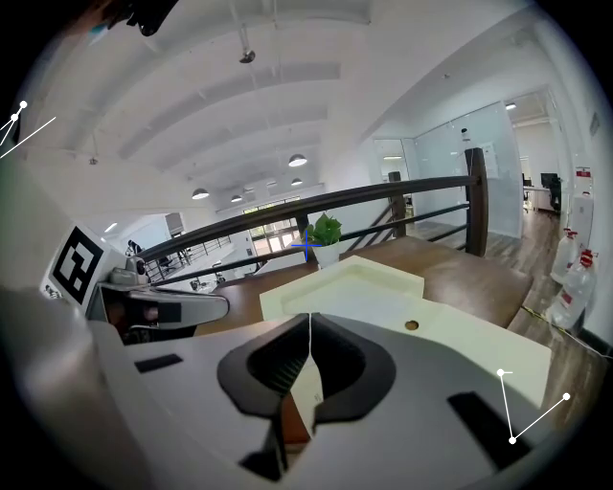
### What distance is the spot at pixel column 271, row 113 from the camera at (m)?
2.82

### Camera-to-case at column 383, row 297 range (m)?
0.31

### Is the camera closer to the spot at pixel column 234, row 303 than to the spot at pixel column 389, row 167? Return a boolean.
true

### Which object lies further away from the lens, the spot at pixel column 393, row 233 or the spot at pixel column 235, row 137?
spot at pixel column 235, row 137

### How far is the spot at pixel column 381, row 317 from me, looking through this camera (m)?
0.26

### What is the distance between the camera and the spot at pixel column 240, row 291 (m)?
0.55

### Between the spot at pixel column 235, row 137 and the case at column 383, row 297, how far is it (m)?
4.83

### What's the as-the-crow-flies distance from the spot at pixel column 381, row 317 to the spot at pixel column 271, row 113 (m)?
4.40

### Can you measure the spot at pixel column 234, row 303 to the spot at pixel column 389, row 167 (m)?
4.45

